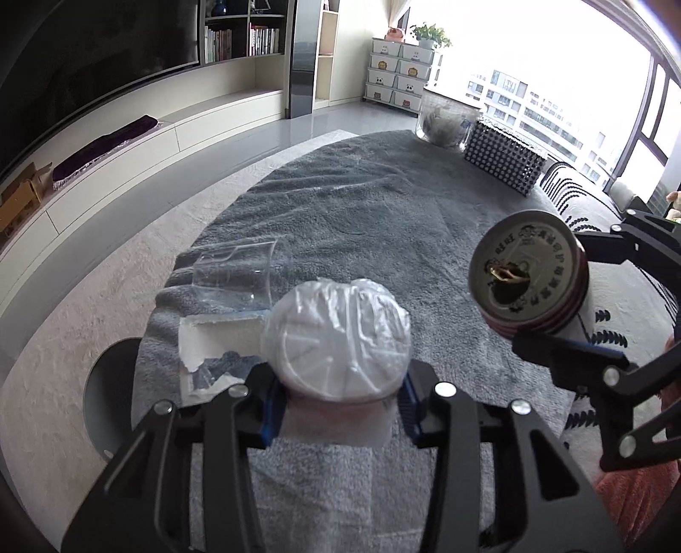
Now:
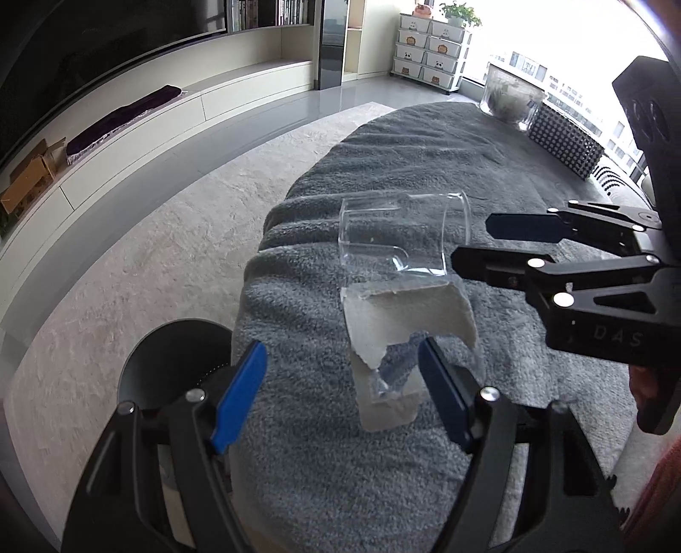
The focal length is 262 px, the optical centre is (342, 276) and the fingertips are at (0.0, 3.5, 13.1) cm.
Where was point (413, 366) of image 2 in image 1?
[221, 374]
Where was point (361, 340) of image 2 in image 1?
[186, 352]
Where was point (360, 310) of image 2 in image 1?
[189, 333]
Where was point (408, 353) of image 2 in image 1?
[220, 364]
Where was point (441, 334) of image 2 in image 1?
[247, 353]
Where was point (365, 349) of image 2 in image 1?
[188, 358]
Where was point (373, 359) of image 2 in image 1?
[192, 366]
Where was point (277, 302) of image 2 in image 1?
[162, 326]
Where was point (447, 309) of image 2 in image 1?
[254, 336]
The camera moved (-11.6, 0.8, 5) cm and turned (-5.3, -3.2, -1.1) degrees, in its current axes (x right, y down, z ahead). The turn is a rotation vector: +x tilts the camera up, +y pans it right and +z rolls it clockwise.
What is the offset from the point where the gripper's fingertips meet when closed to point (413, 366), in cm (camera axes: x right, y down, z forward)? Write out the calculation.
Match in image 1: (221, 374)
Lens distortion: too large to triangulate
Depth ≈ 12.6 cm
Right of the camera ≈ 3.7 cm
Down from the camera ≈ 4.6 cm
Offset = (right, down, depth) − fingertips = (3.7, 4.6, 12.6) − (0.0, 3.5, 13.1) = (3.7, 1.1, -0.5) cm
Between the fingers? maybe
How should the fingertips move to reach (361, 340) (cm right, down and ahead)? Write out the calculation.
Match in image 1: (186, 352)
Lens distortion: too large to triangulate
Depth ≈ 12.4 cm
Right of the camera = (x − centre x) × depth ÷ focal length = (361 − 342) × 12.4 ÷ 262 = 0.9 cm
Down from the camera = (y − centre y) × depth ÷ focal length = (340 − 276) × 12.4 ÷ 262 = 3.0 cm
Offset = (right, down, depth) − fingertips = (0.9, 3.0, 12.4) − (0.0, 3.5, 13.1) = (0.9, -0.5, -0.7) cm
Between the fingers? yes
